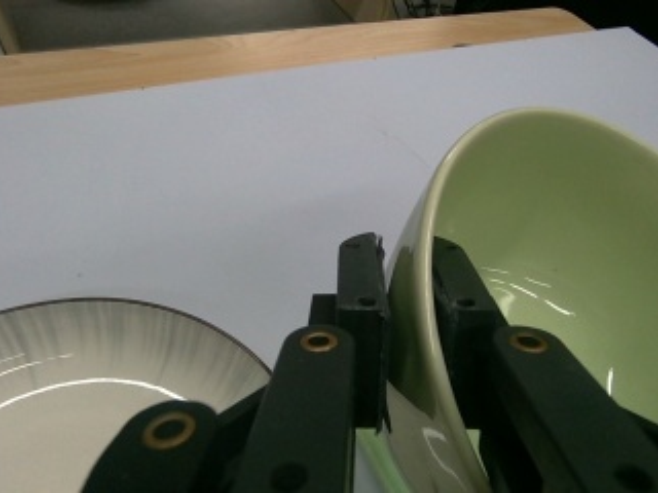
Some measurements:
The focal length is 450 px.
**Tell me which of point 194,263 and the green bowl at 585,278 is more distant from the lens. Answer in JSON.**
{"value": "point 194,263"}

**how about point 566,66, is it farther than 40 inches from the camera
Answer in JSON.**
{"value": false}

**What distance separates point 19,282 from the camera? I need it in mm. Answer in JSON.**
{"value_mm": 220}

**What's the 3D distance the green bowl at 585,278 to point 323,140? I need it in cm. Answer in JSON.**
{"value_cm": 22.0}

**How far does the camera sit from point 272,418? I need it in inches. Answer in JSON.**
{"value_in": 2.2}

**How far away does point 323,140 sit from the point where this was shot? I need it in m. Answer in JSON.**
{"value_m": 0.320}

